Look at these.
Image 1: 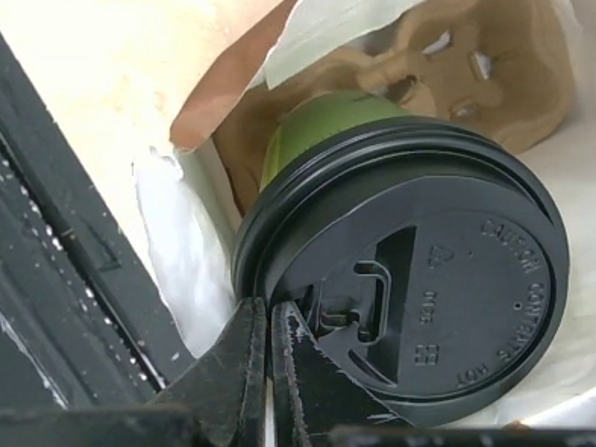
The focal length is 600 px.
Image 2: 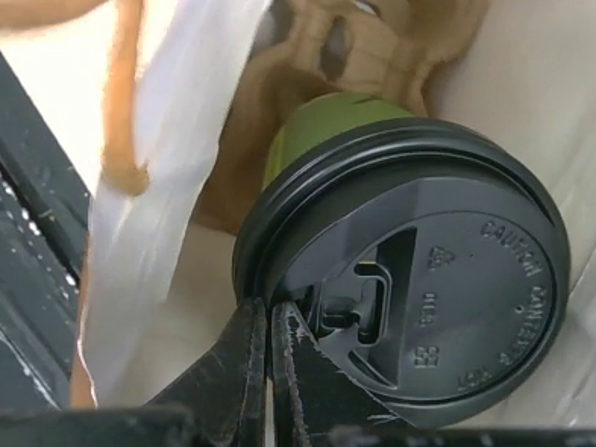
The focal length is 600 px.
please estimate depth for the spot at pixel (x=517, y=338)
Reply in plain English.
It's about 154 mm away.
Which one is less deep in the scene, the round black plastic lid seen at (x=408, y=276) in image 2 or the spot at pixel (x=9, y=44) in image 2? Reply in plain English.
the round black plastic lid seen at (x=408, y=276) in image 2
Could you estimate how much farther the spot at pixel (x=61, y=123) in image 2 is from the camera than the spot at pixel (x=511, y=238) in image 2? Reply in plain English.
208 mm.
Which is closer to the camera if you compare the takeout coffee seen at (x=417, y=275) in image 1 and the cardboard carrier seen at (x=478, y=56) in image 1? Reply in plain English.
The takeout coffee, by the look of it.
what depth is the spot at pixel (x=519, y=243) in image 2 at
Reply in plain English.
Estimated at 144 mm.
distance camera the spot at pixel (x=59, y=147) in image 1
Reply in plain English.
Looks like 390 mm.
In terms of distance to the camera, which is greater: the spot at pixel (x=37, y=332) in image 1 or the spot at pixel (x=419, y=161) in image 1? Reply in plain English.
It's the spot at pixel (x=37, y=332) in image 1.
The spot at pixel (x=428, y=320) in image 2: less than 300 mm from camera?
Yep
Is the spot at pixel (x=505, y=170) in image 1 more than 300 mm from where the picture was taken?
Nope
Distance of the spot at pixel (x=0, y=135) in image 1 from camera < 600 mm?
Yep
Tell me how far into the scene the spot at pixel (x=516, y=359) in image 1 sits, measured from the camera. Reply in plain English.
Its depth is about 157 mm.
